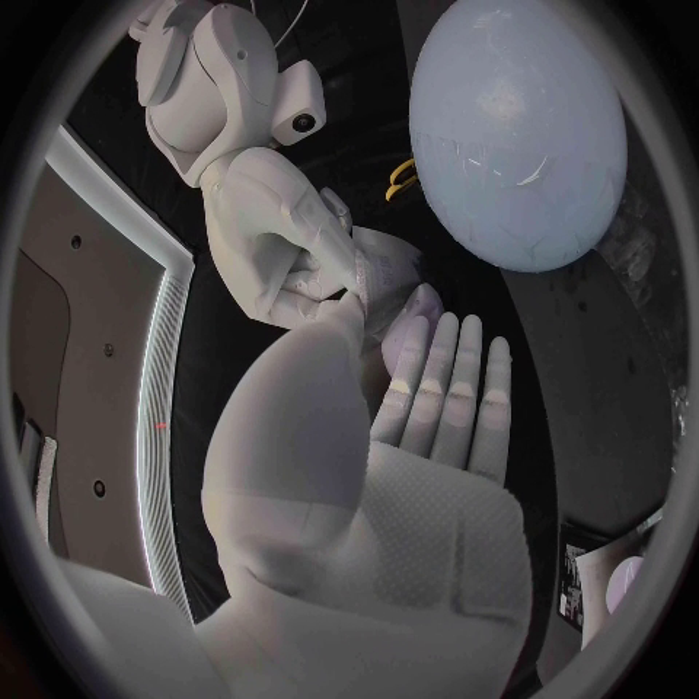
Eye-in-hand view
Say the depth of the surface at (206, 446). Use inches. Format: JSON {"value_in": 32.1}
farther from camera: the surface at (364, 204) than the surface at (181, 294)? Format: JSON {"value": false}
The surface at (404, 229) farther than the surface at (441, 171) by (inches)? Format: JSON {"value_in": 22.6}
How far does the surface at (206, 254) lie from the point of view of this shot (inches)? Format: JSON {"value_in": 51.1}
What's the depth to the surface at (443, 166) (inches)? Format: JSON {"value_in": 3.7}
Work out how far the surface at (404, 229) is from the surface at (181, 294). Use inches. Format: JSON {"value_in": 65.0}
